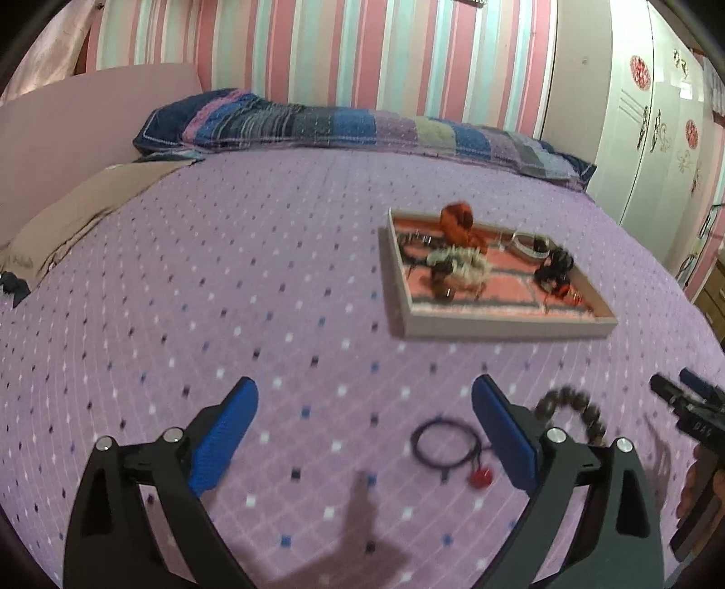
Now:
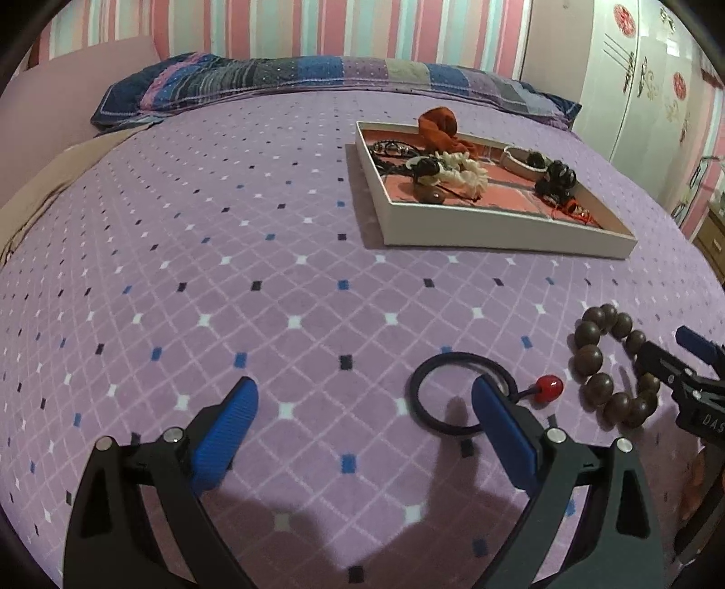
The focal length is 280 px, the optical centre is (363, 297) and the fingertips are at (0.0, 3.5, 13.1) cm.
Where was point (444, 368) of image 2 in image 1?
[437, 426]
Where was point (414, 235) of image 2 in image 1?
[427, 331]
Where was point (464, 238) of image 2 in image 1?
[465, 333]
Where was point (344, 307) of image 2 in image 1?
[375, 383]
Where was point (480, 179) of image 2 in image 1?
[484, 276]
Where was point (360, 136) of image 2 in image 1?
[391, 225]
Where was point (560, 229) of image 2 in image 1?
[543, 324]
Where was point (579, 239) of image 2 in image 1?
[560, 329]
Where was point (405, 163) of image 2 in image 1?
[426, 258]
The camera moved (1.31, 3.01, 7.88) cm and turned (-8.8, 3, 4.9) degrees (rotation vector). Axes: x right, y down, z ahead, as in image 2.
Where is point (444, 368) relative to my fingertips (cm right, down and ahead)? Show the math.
Same point in image 1: (437, 426)
Lens distortion: too large to triangulate
Depth by eye ≈ 13.3 cm
Right of the camera ≈ 4.1 cm
Down from the camera ≈ 3.6 cm
Offset = (right, down, depth) − fingertips = (4.1, 3.6, 13.3) − (0.0, 3.5, 13.1) = (4.1, 0.1, 0.2) cm
Between the fingers? maybe
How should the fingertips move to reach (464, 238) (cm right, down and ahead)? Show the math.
Same point in image 1: (465, 333)
Lens distortion: too large to triangulate
Depth by eye ≈ 19.3 cm
Right of the camera ≈ 7.5 cm
Down from the camera ≈ -4.3 cm
Offset = (right, down, depth) − fingertips = (7.5, -4.3, 19.3) − (0.0, 3.5, 13.1) = (7.5, -7.8, 6.2) cm
Between the fingers? no
